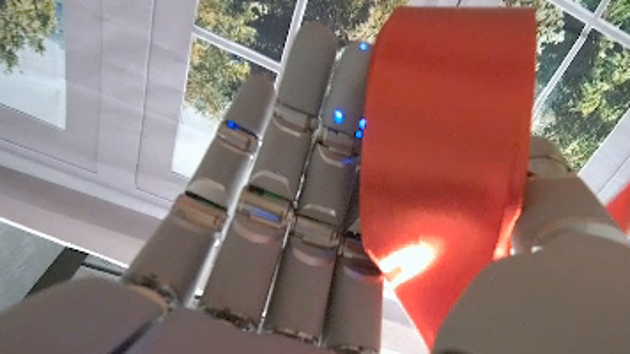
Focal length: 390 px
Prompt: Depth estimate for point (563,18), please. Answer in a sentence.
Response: The z-distance from the camera to point (563,18) is 48.3 centimetres.

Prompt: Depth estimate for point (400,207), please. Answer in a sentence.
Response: The z-distance from the camera to point (400,207) is 10.2 centimetres.

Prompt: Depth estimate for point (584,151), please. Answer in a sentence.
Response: The z-distance from the camera to point (584,151) is 54.7 centimetres.

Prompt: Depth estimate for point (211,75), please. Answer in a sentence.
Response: The z-distance from the camera to point (211,75) is 55.8 centimetres.

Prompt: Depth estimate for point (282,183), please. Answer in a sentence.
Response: The z-distance from the camera to point (282,183) is 11.7 centimetres.

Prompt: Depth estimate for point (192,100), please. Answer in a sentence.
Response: The z-distance from the camera to point (192,100) is 57.7 centimetres.

